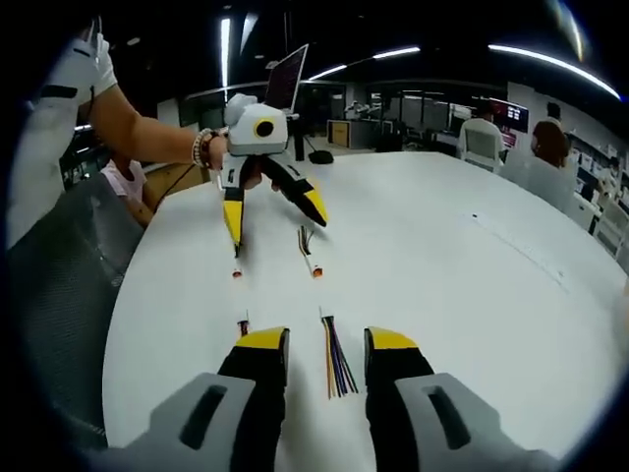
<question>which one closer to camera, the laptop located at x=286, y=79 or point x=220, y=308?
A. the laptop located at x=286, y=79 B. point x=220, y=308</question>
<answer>B</answer>
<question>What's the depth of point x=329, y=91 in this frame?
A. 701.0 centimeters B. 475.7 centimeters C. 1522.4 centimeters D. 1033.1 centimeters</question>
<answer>B</answer>
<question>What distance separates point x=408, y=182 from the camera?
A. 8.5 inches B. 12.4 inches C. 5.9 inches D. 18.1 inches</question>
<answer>D</answer>
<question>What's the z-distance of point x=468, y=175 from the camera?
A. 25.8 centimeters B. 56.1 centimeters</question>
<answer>B</answer>
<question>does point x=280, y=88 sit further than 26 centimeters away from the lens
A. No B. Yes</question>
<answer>B</answer>
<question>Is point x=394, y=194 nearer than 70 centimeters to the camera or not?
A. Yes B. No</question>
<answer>A</answer>
